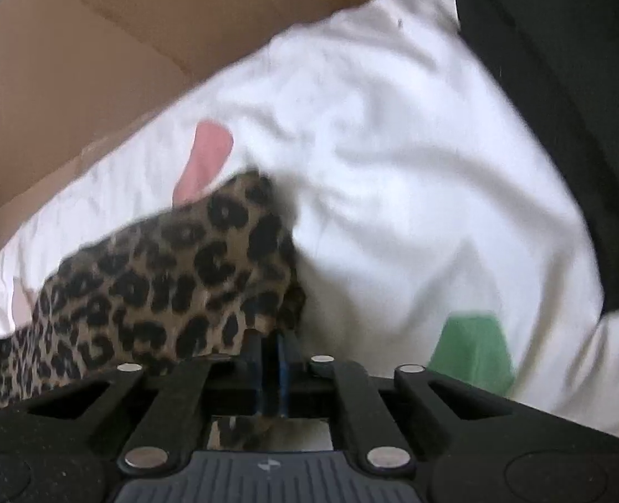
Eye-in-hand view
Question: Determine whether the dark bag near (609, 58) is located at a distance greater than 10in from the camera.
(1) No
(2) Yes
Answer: (1) No

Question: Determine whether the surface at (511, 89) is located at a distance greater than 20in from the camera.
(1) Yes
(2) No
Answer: (2) No

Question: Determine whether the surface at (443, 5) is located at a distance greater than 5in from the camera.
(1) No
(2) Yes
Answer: (2) Yes

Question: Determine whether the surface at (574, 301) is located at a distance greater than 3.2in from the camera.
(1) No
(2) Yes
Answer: (2) Yes

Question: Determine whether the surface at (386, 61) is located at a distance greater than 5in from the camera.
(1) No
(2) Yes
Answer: (2) Yes

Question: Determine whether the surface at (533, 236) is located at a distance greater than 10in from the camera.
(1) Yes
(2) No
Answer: (2) No

